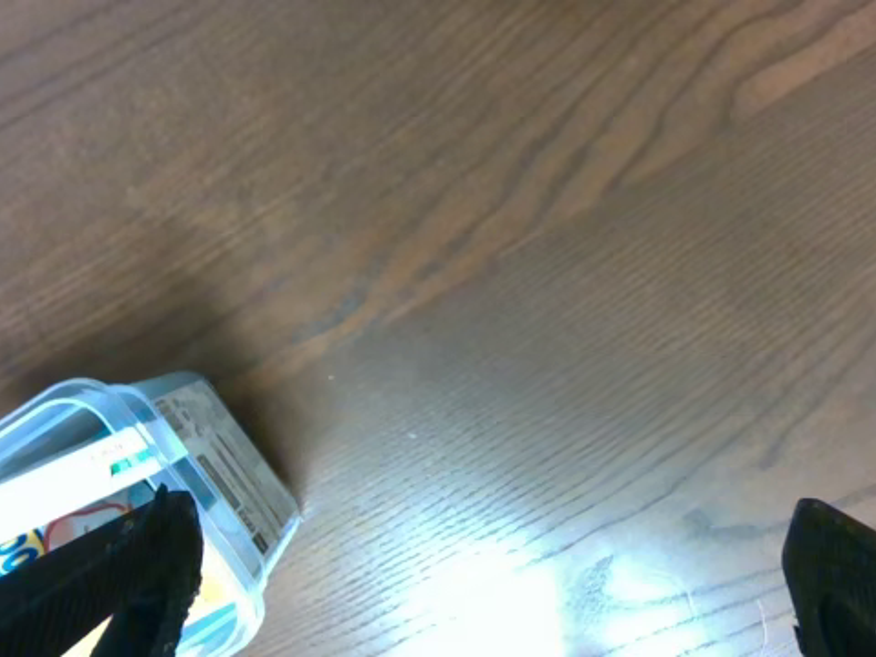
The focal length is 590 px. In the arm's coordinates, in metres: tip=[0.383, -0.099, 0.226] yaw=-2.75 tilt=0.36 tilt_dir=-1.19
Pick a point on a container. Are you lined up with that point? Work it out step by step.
Container: at (161, 417)
Spot straight below the gripper: (491, 360)
Offset right in the picture: about -0.151 m
Offset up in the picture: about -0.019 m
Picture right, in the arm's axes = (cos(yaw), sin(yaw)) = (cos(-2.75), sin(-2.75)) = (-0.924, -0.382)
Picture up, in the arm's axes = (-sin(yaw), cos(yaw)) = (0.382, -0.924)
Move = offset right * picture right + offset up * picture up = -0.151 * (-0.924, -0.382) + (-0.019) * (0.382, -0.924) = (0.132, 0.075) m
Goal = tip + move = (0.383, -0.099) + (0.132, 0.075) = (0.515, -0.024) m
Distance to move = sqrt(0.132^2 + 0.075^2) = 0.152 m
Lined up (within 0.02 m)? 0.152 >= 0.02, so no
